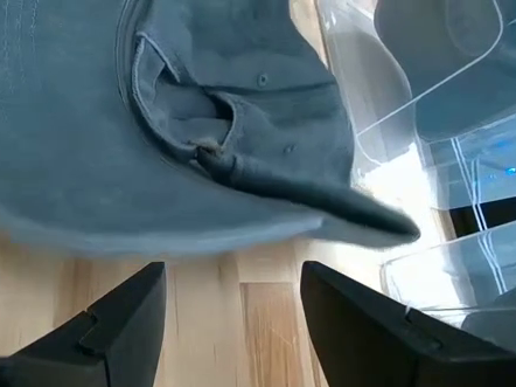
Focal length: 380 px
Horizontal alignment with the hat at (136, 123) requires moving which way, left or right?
left
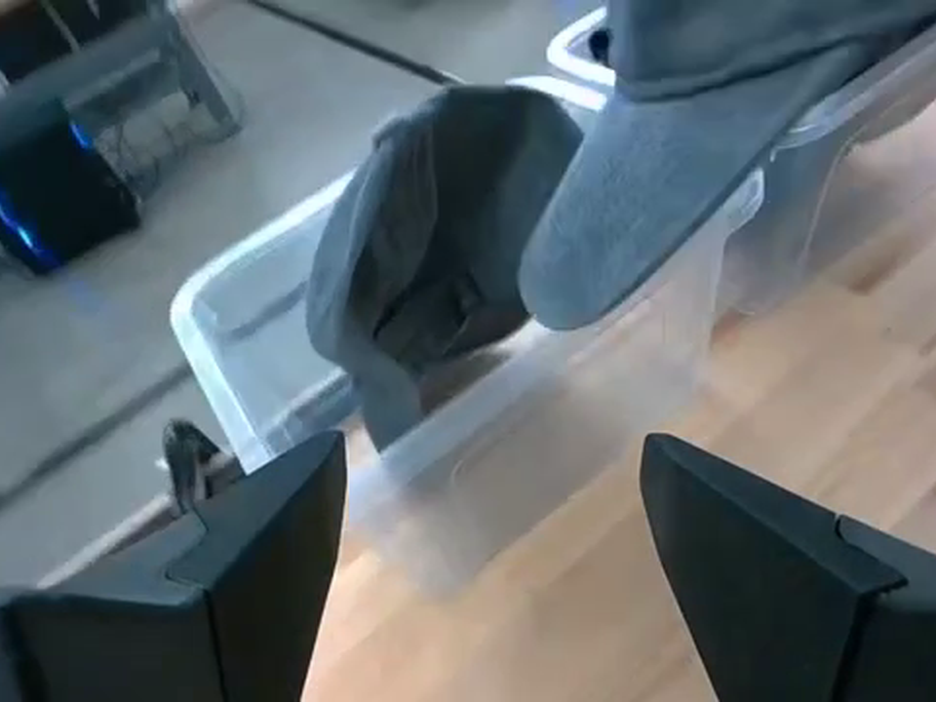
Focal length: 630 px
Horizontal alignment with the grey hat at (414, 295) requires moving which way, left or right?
left
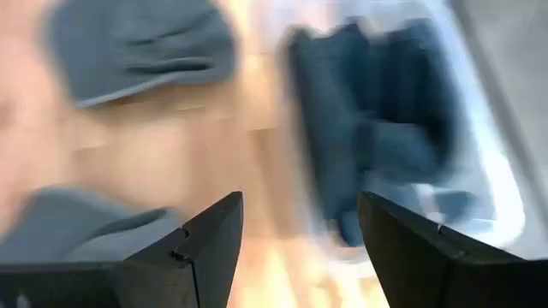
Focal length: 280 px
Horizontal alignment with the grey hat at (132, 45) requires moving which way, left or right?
left
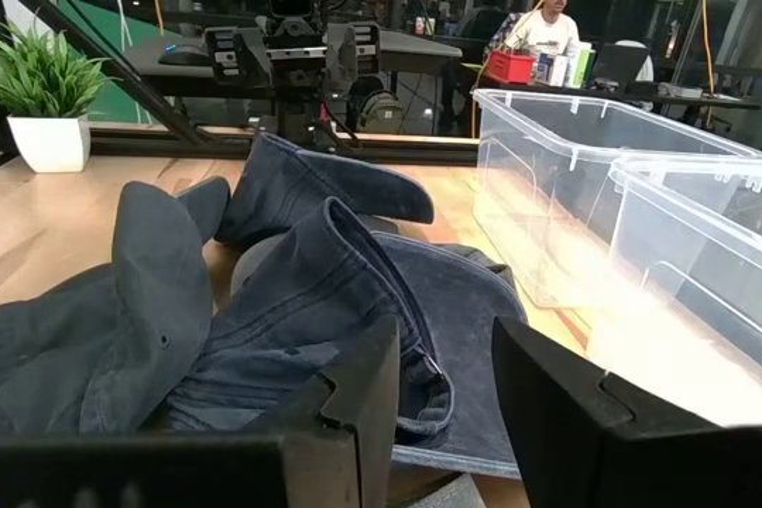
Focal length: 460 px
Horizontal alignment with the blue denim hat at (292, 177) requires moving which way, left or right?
left
